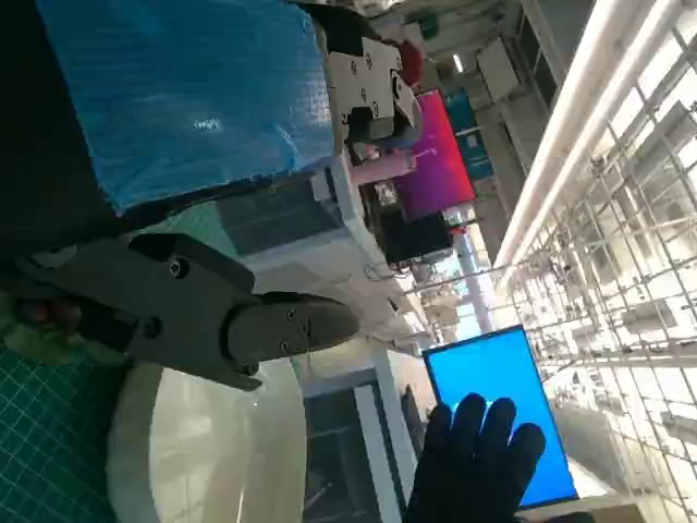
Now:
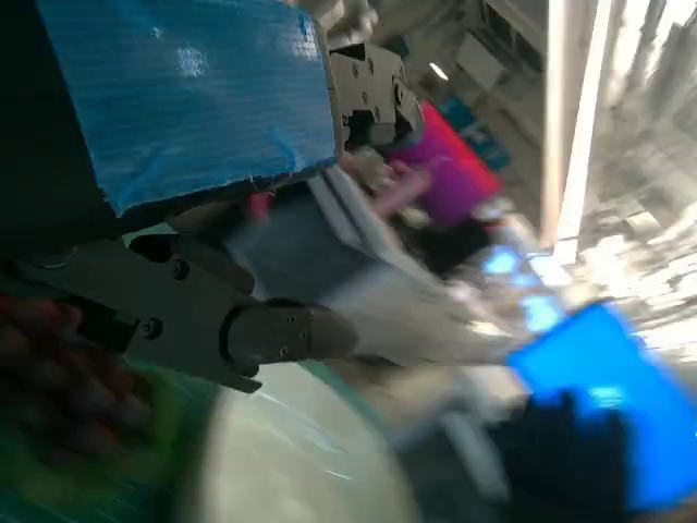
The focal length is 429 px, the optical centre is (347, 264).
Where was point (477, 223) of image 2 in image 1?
[443, 225]
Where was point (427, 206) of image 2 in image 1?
[403, 192]
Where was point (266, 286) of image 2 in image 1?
[225, 214]
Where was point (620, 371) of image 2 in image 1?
[516, 393]
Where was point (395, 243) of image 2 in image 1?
[363, 216]
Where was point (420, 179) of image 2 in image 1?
[406, 163]
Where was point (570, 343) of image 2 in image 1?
[484, 357]
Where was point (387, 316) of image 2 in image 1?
[331, 281]
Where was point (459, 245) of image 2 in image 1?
[419, 238]
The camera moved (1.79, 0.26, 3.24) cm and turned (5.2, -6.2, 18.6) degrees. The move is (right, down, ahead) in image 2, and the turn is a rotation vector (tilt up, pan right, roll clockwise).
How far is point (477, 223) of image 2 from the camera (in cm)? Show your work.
Match in image 1: (443, 225)
Lens distortion: small
Corrected for the turn = (443, 225) rotated by (-5.2, 6.2, -18.6) degrees = (480, 226)
Disparity in x = 480 - 477 = 3 px, too small to triangulate
Estimated depth ≈ 216.7 cm
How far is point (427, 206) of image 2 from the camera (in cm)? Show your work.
Match in image 1: (403, 192)
Lens distortion: small
Corrected for the turn = (403, 192) rotated by (-5.2, 6.2, -18.6) degrees = (429, 208)
Disparity in x = 429 - 427 = 2 px, too small to triangulate
Estimated depth ≈ 200.8 cm
